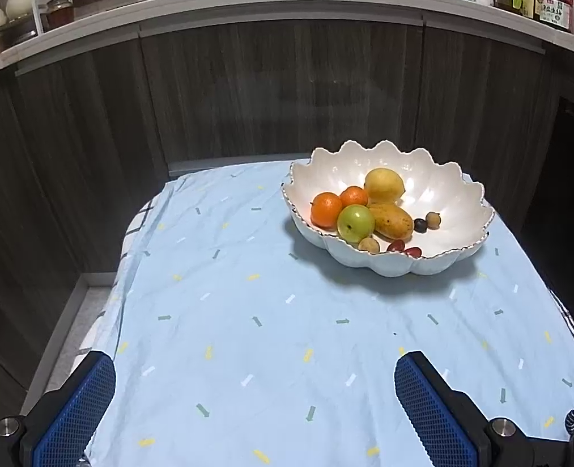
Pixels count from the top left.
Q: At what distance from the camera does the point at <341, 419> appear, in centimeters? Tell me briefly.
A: 26.8 centimetres from the camera.
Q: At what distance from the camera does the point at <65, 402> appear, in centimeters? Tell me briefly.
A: 6.8 centimetres from the camera.
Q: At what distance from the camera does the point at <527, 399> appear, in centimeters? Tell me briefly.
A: 25.7 centimetres from the camera.
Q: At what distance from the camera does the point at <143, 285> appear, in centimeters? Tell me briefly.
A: 39.6 centimetres from the camera.
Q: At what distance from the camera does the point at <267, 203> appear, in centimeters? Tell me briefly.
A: 54.0 centimetres from the camera.
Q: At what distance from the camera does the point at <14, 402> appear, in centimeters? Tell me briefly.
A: 57.4 centimetres from the camera.
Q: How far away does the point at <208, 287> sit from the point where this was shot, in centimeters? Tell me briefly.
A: Approximately 39.8 centimetres.
